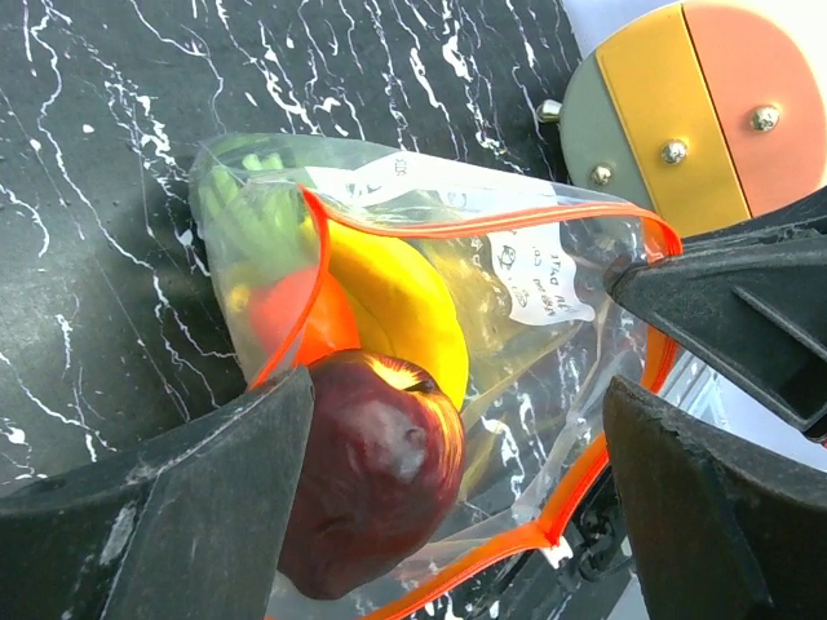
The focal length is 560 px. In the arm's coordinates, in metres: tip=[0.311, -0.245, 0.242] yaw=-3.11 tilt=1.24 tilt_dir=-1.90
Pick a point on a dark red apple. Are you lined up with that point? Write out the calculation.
Dark red apple: at (381, 472)
Spot straight below the gripper: (363, 393)
Offset right in the picture ≈ 0.003 m
Offset up in the picture ≈ -0.023 m
Picture right, in the arm's axes = (cos(yaw), sin(yaw)) = (cos(-3.11), sin(-3.11)) = (-1.000, -0.032)
Picture up, in the arm's axes = (-sin(yaw), cos(yaw)) = (0.032, -1.000)
Move = offset right · picture right + offset up · picture up = 0.003 · (-1.000, -0.032) + (-0.023) · (0.032, -1.000) = (-0.004, 0.023) m
New position = tip + move = (0.311, -0.245) + (-0.004, 0.023) = (0.307, -0.222) m
Distance to move = √((-0.004)² + 0.023²) = 0.023 m
Lined up (within 0.02 m)? 0.023 ≥ 0.02, so no
